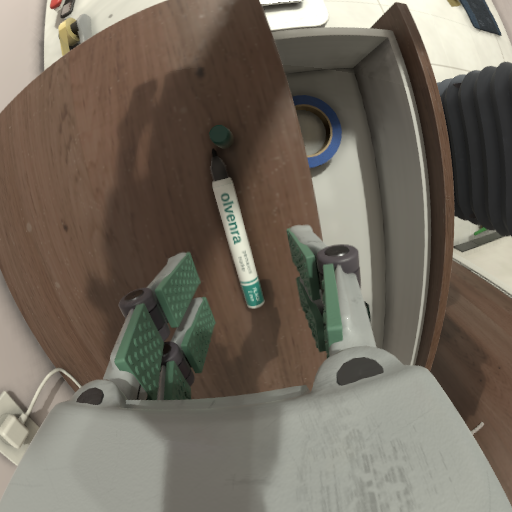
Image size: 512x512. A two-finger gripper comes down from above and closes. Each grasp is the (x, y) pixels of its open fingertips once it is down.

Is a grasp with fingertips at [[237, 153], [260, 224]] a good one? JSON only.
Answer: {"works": false, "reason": "misses"}

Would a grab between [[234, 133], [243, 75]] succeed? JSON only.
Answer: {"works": false, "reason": "finger_hits_object"}

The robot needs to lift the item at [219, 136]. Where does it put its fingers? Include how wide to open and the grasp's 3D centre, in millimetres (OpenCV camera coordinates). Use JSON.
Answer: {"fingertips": [[220, 116], [226, 161]], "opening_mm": 38, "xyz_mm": [-26, -92, 176]}

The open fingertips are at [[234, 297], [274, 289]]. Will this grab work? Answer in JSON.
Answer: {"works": false, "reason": "off_balance"}

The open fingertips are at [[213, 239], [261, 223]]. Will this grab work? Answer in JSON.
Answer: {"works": true}

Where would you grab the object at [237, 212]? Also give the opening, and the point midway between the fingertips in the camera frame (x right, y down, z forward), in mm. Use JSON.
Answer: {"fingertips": [[215, 236], [258, 225]], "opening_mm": 39, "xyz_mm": [-17, -21, 208]}

